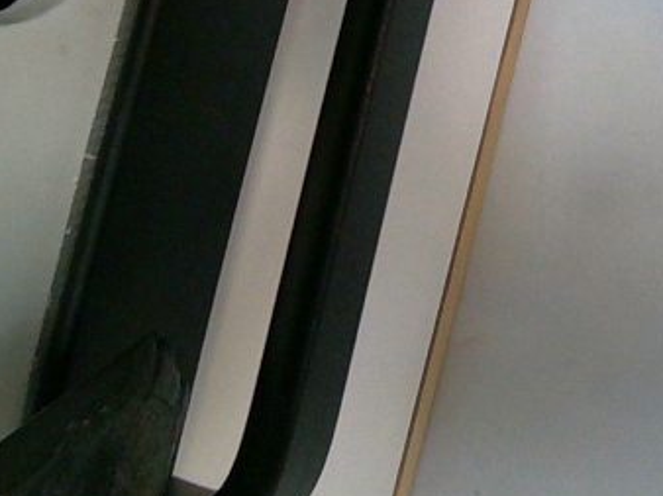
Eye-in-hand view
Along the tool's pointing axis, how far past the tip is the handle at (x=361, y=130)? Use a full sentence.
The forward offset of the handle at (x=361, y=130) from the gripper's fingertips along the tool axis is 1.0 centimeters.
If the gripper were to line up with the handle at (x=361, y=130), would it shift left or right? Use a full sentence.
Measured against the claw, the handle at (x=361, y=130) lies left.
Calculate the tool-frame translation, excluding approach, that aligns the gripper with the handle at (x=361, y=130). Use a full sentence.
The in-plane displacement from the gripper axis to the handle at (x=361, y=130) amounts to 1.6 centimeters to the left and 3.1 centimeters up.
